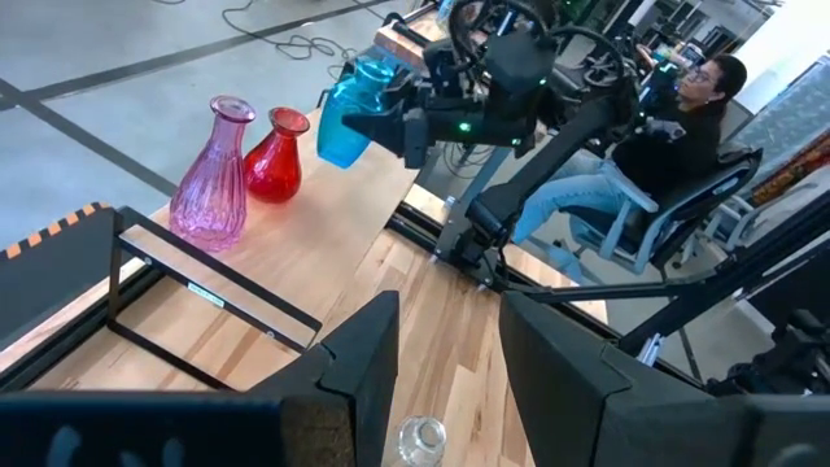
sideways offset of the pink vase located at column 209, row 213 from fingertips	20.5 cm left
the blue vase located at column 353, row 97 left or right of hand	Left
the red vase located at column 272, row 160 lateral side relative to the gripper	Left
the pink vase located at column 209, row 213 forward separation from the fingertips along the gripper's pointing direction	27.7 cm
the red vase located at column 272, row 160 forward offset from the gripper tips along the gripper's pointing direction	37.1 cm
the blue vase located at column 353, row 97 depth from viewpoint	48.3 cm
